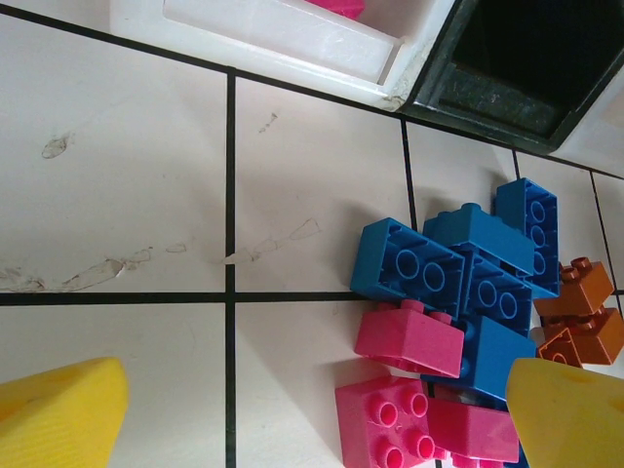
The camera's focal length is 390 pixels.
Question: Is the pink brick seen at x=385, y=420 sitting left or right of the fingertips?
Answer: right

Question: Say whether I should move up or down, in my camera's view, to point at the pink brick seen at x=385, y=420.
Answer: down

